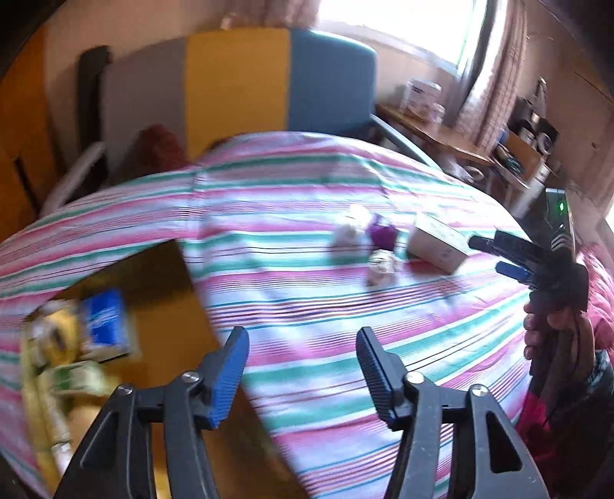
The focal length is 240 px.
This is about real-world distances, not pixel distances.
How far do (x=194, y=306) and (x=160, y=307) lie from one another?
43 mm

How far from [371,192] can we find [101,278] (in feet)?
1.489

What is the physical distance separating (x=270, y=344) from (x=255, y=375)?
3.5 centimetres

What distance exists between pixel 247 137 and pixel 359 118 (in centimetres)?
61.6

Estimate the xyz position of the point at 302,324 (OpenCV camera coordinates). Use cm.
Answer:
(0.1, 5.9, 24.6)

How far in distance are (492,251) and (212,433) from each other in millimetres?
324

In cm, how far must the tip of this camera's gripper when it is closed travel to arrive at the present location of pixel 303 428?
11.8

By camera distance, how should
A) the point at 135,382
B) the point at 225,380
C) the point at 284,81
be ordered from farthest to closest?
the point at 284,81 > the point at 135,382 > the point at 225,380

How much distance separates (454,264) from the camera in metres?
0.313

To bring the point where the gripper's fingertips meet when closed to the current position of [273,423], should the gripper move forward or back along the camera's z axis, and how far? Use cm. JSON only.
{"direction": "forward", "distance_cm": 4.6}

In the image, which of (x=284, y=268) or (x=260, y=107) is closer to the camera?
(x=284, y=268)

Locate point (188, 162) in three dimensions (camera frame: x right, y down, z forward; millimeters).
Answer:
(-409, -385, 725)

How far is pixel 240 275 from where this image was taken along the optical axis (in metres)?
0.272

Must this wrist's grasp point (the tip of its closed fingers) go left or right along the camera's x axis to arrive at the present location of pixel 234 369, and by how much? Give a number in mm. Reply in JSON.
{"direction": "left", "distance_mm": 29}

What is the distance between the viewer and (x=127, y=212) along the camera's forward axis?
318mm

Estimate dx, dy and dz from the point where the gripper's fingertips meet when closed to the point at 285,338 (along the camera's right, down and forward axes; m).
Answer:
(-0.016, 0.037, 0.101)

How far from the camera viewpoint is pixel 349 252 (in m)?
0.324

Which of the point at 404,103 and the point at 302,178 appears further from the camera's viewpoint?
the point at 404,103

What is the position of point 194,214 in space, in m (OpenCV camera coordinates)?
(-0.165, -0.082, 0.332)

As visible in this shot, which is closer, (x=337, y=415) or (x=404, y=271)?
(x=337, y=415)

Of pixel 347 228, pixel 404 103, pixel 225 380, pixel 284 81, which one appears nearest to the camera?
pixel 225 380

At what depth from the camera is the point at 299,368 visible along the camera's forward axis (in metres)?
0.213

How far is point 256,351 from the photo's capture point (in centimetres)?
21.9

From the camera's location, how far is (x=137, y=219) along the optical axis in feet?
1.020

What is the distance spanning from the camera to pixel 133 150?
2.125ft

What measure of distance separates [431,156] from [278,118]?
65.7 cm

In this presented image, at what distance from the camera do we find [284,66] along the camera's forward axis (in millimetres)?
619
